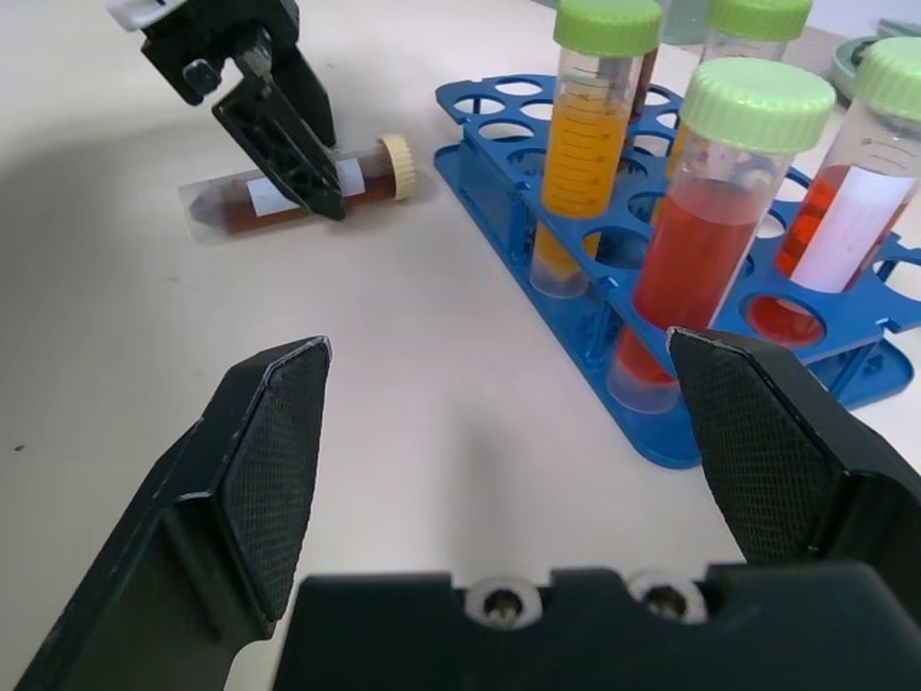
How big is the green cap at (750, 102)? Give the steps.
True size ~ 3.2 cm
Edges: (691, 85), (824, 125)
Apparent size = sqrt((824 - 691)**2 + (125 - 85)**2) = 139 px
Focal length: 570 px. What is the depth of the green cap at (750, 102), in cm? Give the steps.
Distance = focal length * true size / apparent size = 570 * 3.2 / 139 = 13.1 cm
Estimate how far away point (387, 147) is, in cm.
29.3
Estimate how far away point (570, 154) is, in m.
0.21
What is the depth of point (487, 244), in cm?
28.7
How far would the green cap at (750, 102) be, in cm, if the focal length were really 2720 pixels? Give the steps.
Distance = focal length * true size / apparent size = 2720 * 3.2 / 139 = 62.6 cm
